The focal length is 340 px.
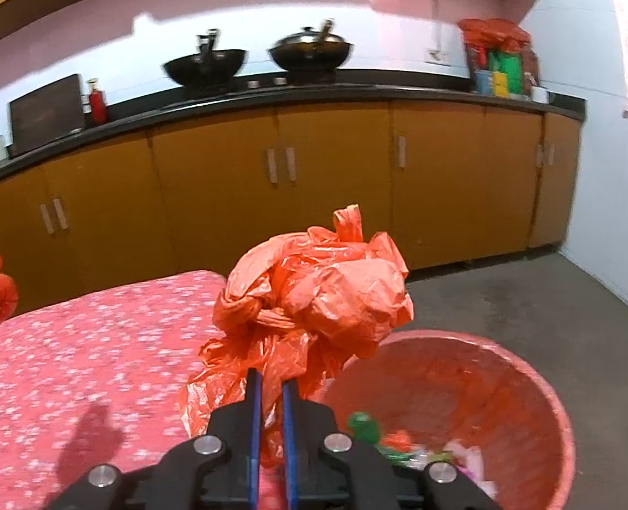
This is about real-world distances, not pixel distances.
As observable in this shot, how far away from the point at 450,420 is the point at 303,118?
0.885 meters

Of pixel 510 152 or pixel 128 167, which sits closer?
pixel 128 167

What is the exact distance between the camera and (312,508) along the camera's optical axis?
0.060 metres

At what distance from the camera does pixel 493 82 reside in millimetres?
1404

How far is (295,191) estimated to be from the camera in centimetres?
106.8

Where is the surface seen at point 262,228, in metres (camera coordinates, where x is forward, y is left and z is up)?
(1.091, 0.165, 0.085)

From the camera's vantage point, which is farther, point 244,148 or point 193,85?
point 193,85

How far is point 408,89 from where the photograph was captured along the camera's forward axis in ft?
3.284

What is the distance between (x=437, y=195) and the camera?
120.2 cm

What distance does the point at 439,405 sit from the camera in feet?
1.296

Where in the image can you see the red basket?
(550,432)

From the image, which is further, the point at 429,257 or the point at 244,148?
the point at 429,257

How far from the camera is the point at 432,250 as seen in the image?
4.284 ft

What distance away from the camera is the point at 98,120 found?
46.63 inches

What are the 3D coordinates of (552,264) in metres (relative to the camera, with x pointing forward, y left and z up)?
(1.456, -1.253, -0.006)

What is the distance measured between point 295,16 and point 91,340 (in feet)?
5.050

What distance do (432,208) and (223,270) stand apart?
794mm

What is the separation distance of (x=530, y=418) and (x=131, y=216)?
1.092m
